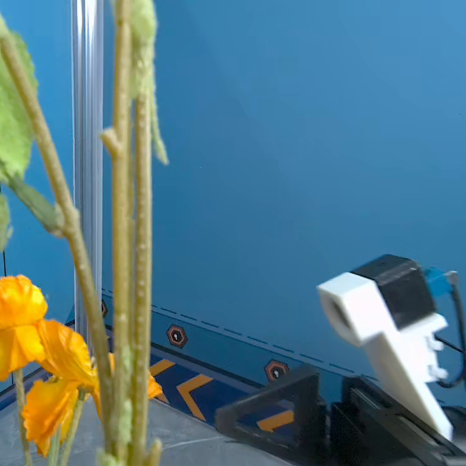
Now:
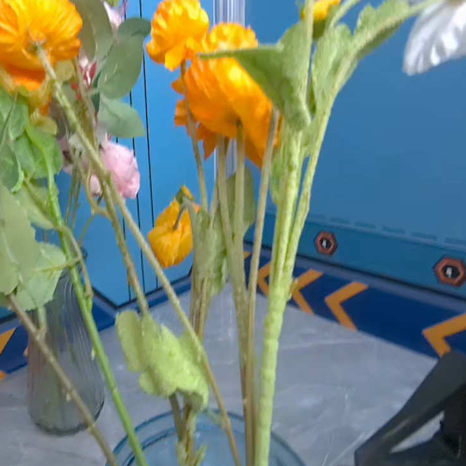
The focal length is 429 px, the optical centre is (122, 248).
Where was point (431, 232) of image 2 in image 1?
[263, 337]
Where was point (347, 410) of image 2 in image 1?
out of view
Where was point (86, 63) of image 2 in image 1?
out of view
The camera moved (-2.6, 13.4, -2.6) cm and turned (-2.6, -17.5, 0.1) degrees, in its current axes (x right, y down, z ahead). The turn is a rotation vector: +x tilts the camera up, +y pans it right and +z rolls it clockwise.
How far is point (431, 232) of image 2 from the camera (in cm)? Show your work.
Same point in image 1: (263, 337)
Lens distortion: small, but non-square pixels can throw off triangulation
Depth ≈ 65.9 cm
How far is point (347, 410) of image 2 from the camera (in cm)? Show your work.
Same point in image 1: out of view, so can't triangulate
Depth ≈ 55.3 cm
